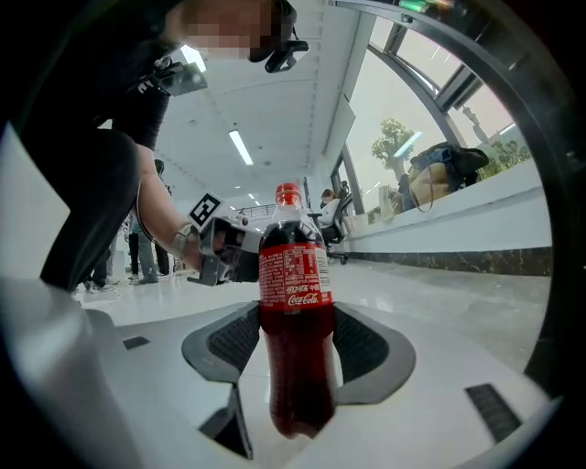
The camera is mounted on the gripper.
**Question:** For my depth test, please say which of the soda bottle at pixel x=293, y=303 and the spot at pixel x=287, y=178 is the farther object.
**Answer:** spot at pixel x=287, y=178

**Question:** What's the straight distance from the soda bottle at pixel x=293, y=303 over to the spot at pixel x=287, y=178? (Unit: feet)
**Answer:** 14.9

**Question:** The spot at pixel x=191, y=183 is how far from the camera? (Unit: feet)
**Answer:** 11.5

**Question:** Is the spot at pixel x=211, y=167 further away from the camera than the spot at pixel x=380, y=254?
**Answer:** yes

